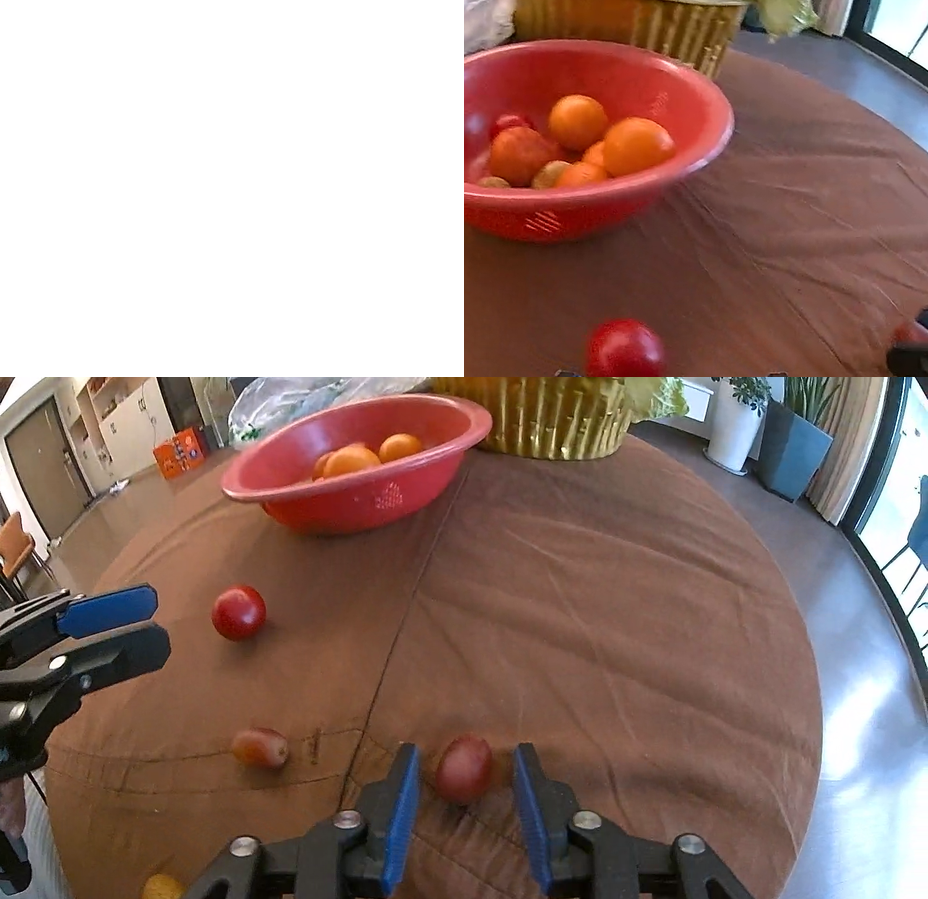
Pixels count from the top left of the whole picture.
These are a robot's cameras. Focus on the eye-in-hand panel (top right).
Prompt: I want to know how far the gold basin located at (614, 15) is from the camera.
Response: Approximately 31.4 cm

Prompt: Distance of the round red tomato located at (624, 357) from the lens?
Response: Approximately 15.2 cm

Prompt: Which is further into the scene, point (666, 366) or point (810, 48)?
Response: Point (810, 48)

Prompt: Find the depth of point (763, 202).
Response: Approximately 28.3 cm

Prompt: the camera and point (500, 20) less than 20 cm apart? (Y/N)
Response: N

